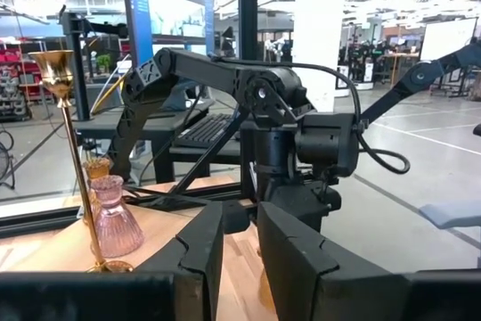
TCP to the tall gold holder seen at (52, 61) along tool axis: 0.15 metres
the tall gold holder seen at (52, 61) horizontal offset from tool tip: 0.14 metres to the left
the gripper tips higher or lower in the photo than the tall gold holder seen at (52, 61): lower
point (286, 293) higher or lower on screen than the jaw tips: lower
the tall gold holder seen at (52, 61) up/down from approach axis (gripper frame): 0.05 metres up
